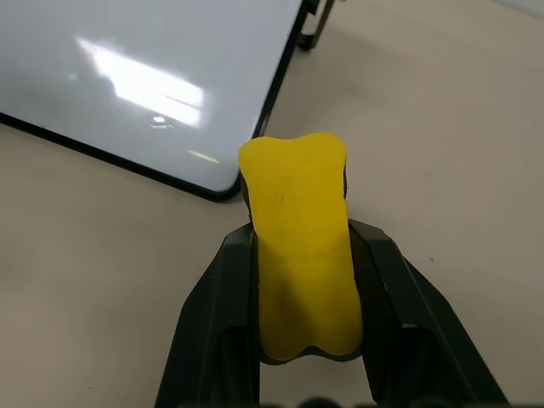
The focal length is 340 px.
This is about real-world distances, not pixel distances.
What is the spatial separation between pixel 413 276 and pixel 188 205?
124 mm

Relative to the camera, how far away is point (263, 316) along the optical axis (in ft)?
0.254

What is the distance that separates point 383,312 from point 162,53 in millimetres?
159

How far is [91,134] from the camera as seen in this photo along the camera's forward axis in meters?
0.167

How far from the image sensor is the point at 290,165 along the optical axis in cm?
9.6

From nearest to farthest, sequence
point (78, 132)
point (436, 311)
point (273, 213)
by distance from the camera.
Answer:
point (436, 311), point (273, 213), point (78, 132)

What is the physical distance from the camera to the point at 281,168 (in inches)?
3.75

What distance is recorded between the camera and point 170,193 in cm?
17.0

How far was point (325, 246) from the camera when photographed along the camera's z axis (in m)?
0.083

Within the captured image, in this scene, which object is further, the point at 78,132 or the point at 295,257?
the point at 78,132

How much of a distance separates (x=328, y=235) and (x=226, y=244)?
26 mm

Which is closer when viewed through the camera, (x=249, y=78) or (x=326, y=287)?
(x=326, y=287)

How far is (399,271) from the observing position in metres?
0.068

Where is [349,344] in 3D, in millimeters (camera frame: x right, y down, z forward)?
(18, 31, 74)

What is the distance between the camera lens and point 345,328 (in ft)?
0.246

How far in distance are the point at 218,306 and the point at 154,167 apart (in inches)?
4.83

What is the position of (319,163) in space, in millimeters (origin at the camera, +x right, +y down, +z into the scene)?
(15, -11, 96)

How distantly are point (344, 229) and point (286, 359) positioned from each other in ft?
0.112

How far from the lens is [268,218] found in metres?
0.087

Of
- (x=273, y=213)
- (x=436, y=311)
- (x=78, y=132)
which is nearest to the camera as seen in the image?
(x=436, y=311)

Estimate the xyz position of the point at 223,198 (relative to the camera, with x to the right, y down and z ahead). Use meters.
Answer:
(-0.023, -0.003, 0.172)
